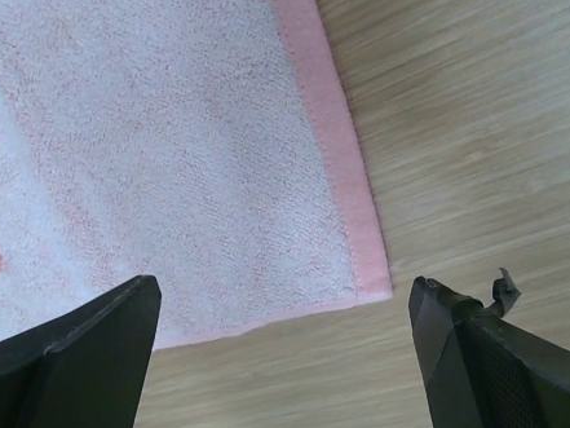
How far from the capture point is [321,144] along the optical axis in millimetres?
213

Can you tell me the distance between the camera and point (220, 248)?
0.247 metres

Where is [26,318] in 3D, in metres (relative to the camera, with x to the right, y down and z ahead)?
(-0.153, 0.062, 0.297)

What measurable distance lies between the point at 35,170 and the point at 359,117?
0.525 feet

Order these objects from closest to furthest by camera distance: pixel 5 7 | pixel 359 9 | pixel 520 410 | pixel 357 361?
pixel 520 410
pixel 359 9
pixel 5 7
pixel 357 361

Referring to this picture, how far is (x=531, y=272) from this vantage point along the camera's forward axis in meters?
0.218

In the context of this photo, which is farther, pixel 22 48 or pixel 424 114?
pixel 22 48

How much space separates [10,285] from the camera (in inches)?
11.32

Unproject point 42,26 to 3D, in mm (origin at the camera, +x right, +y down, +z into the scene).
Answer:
(-103, -80, 217)

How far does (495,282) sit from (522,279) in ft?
0.039

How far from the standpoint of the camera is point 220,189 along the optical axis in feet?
0.763

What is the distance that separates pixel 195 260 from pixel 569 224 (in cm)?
17.0

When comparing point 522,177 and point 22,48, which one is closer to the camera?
point 522,177

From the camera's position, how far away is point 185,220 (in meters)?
0.244

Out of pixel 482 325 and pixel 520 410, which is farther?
pixel 482 325

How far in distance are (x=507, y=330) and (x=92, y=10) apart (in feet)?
0.645

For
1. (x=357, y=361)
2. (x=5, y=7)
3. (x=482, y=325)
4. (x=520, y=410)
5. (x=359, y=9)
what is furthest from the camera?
(x=357, y=361)

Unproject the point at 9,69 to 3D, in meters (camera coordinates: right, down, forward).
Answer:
(-0.124, -0.065, 0.228)

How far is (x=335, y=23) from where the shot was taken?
0.627 feet

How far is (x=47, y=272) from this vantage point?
0.278m

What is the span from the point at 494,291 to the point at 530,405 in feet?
0.486

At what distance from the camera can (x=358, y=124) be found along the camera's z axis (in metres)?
0.206

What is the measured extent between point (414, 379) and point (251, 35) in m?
0.183
